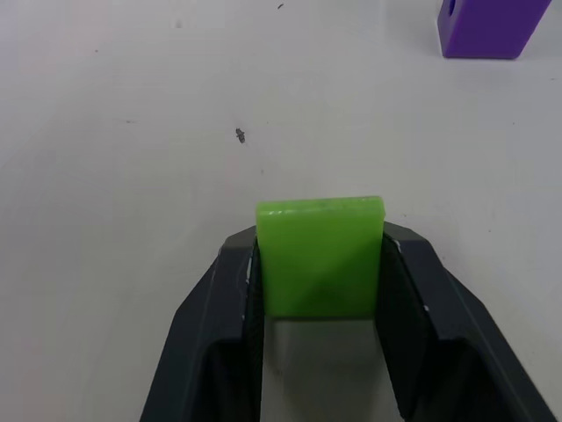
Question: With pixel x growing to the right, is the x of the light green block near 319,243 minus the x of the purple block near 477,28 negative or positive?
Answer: Negative

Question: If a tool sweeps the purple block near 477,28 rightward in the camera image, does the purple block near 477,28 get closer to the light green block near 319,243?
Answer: No

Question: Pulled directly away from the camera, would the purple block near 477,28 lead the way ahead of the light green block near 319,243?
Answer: Yes

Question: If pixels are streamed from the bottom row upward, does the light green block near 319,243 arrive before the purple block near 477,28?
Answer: Yes

